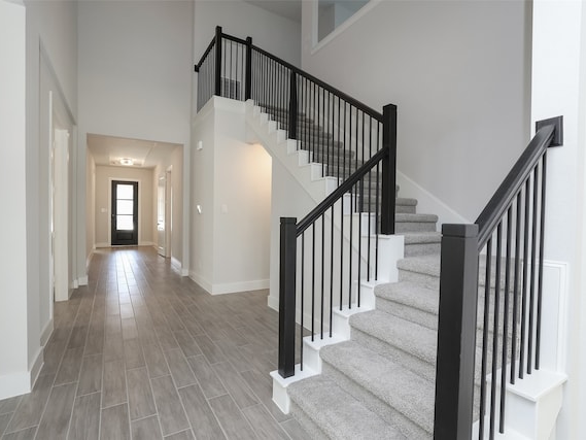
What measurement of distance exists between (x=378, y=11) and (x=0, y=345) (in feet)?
16.7

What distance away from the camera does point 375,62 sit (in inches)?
164

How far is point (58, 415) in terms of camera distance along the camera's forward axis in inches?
71.9

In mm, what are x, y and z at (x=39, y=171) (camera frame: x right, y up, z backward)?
(-2065, 394, -2500)

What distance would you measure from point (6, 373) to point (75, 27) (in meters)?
5.01

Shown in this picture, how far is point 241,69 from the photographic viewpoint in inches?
221

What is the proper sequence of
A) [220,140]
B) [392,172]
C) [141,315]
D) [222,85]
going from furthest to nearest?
[222,85] > [220,140] > [141,315] > [392,172]

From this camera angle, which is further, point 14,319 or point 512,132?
point 512,132

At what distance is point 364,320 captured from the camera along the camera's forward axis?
214 cm

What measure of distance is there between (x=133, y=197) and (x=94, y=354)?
9086 millimetres

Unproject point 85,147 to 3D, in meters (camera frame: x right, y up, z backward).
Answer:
(-3.37, 1.17, -5.02)

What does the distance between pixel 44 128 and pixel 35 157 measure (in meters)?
0.65

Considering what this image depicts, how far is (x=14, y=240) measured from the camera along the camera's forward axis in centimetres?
198

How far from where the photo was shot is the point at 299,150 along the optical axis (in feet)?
11.0

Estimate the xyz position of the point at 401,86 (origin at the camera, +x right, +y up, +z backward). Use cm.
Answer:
(130, 162, -381)

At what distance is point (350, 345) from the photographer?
2.10 m

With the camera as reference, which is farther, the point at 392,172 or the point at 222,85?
the point at 222,85

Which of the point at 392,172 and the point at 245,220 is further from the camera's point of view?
the point at 245,220

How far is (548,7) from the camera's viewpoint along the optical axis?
1.51 meters

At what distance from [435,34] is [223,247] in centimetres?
370

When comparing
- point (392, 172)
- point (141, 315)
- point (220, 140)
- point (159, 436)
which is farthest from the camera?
point (220, 140)

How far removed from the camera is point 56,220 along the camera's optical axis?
396 centimetres

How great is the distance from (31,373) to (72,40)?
14.8 feet
